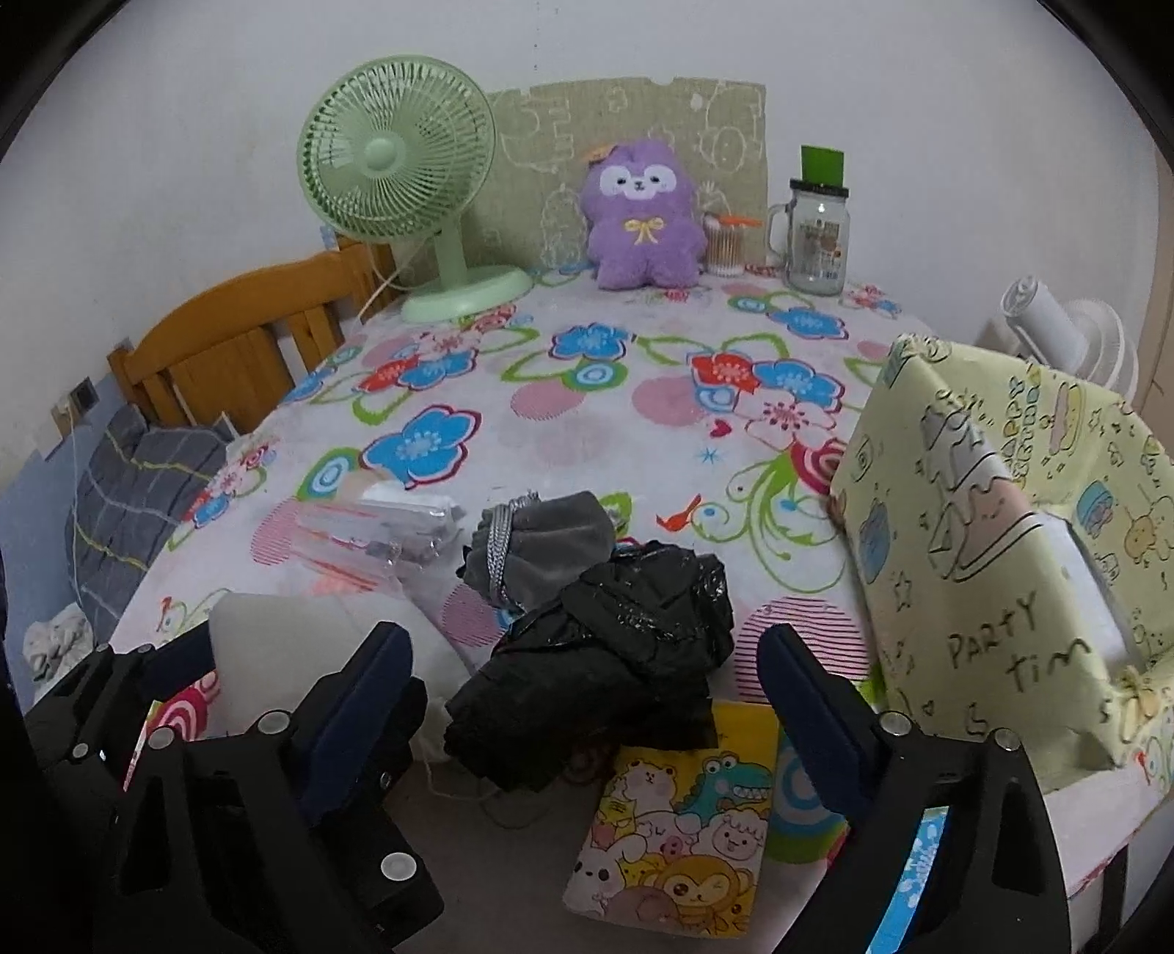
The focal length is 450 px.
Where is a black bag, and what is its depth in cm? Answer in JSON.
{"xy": [610, 661], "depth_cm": 11.8}
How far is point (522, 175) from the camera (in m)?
0.505
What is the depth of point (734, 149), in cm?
44.7
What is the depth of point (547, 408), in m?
0.301
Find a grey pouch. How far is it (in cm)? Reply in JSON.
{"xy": [544, 555], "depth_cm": 16.5}
